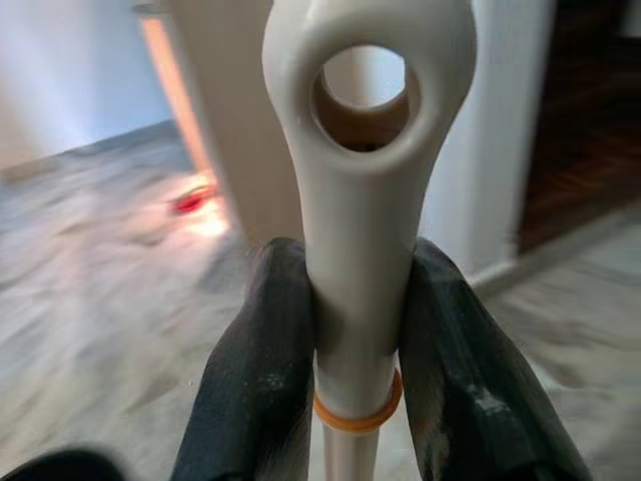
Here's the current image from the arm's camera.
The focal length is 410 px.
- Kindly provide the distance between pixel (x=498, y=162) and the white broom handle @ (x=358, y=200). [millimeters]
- approximately 893 millimetres
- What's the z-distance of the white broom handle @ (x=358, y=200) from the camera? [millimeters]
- approximately 64 millimetres
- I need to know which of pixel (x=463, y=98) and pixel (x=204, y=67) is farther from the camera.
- pixel (x=204, y=67)
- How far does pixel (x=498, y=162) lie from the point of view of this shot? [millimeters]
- approximately 865 millimetres
